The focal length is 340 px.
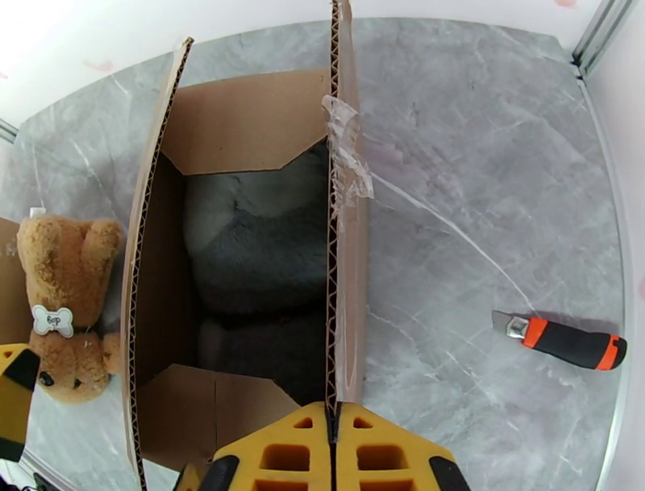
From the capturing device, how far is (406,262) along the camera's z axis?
0.315 meters

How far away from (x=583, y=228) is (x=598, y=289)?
0.071m

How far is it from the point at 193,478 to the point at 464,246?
0.963 ft

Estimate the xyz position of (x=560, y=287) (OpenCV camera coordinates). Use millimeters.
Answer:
(237, 42, 289)

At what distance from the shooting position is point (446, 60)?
352 mm

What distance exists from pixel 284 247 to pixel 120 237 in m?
0.239

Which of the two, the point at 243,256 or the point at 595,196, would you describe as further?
the point at 595,196

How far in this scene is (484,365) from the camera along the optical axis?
286 millimetres

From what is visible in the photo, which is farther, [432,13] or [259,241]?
[432,13]

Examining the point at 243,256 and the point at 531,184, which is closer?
the point at 243,256

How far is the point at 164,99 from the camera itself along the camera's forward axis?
0.437 ft

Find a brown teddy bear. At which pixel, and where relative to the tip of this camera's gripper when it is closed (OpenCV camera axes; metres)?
(68, 308), offset (-0.285, 0.017, 0.182)

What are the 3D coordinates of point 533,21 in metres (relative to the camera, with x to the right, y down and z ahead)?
(0.287, -0.319, 0.327)

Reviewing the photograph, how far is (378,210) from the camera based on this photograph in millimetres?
327

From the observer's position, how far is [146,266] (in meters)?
0.152

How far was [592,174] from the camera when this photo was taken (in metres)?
0.304

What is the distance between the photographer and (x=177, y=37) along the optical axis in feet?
1.269

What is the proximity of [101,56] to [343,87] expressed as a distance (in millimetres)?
536
